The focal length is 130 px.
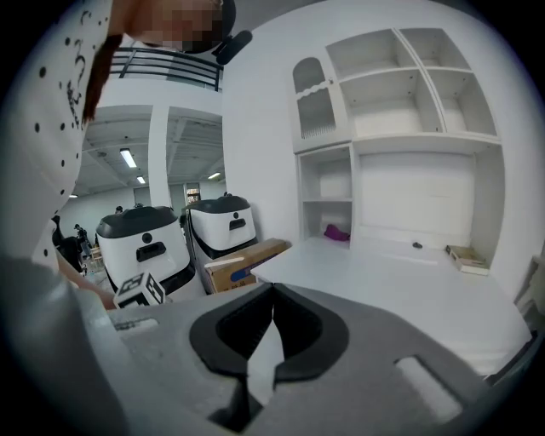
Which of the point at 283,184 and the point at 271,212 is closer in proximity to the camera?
the point at 283,184

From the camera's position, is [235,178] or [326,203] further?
[235,178]

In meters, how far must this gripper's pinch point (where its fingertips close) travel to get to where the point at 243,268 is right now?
0.714

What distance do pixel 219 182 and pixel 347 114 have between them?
6.752 m

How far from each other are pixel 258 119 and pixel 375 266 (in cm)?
144.1

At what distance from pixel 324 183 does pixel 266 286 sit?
2.721 ft

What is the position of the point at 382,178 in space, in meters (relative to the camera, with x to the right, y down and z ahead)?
(0.585, -0.213, 0.564)

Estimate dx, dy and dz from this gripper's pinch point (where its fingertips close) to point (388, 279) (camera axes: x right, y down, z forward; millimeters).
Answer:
(387, 155, 215)

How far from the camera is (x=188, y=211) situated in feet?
3.173

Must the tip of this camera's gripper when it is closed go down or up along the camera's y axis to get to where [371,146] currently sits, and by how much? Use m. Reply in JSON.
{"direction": "up", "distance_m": 0.381}

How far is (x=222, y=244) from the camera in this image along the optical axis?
3.054ft

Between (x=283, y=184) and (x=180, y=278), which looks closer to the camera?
(x=180, y=278)

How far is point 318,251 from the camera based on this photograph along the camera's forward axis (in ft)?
1.933

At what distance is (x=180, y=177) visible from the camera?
4730 millimetres

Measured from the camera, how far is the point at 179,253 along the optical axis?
663 mm

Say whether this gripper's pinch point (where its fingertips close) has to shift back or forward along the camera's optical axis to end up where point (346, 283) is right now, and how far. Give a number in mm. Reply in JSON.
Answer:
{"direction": "forward", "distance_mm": 250}

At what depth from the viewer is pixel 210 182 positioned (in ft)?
20.095

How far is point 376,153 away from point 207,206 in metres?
1.157

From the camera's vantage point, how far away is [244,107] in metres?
1.192

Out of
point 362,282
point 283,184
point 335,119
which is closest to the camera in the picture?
point 362,282

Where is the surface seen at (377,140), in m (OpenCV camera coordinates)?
(0.421, -0.315, 0.398)

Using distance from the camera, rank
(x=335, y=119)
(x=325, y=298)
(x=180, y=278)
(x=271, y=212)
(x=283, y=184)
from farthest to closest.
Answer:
(x=271, y=212) > (x=283, y=184) > (x=180, y=278) > (x=335, y=119) > (x=325, y=298)

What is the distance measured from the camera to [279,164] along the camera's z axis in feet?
3.316

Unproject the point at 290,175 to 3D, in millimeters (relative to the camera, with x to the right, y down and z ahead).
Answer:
(122, -321, 958)

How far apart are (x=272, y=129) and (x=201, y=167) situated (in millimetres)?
4558

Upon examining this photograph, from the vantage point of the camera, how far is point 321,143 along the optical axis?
52.2 cm

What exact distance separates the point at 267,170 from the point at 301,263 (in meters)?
0.885
